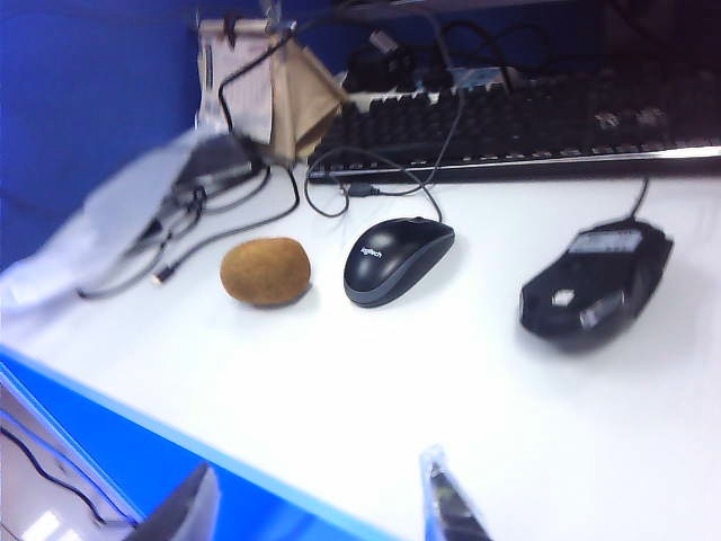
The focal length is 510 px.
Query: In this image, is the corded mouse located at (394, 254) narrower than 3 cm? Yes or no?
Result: No
